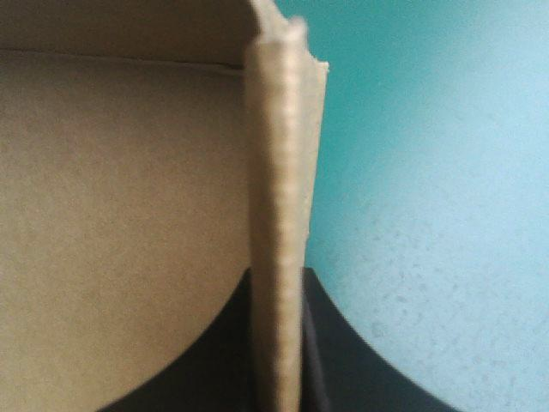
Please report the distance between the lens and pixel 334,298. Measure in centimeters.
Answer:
around 28.0 cm
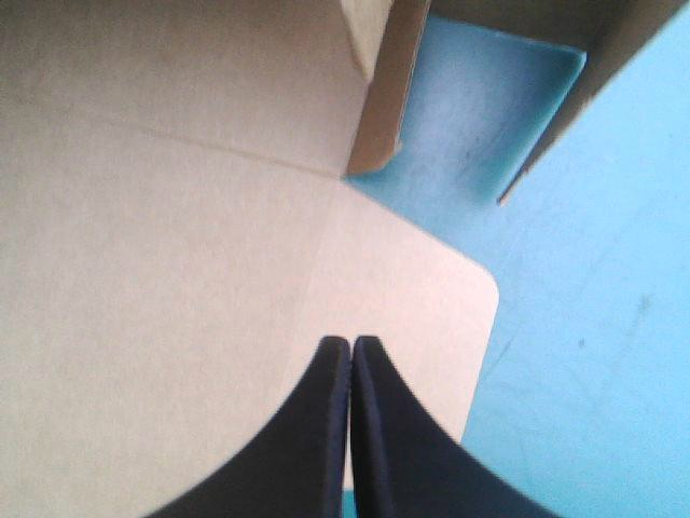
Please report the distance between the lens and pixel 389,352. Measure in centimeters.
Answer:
around 28.6 cm
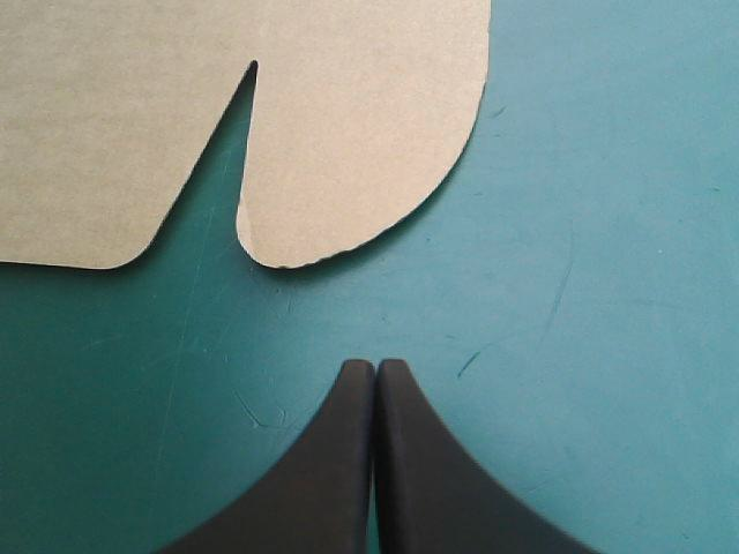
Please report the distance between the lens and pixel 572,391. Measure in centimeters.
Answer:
around 20.1 cm
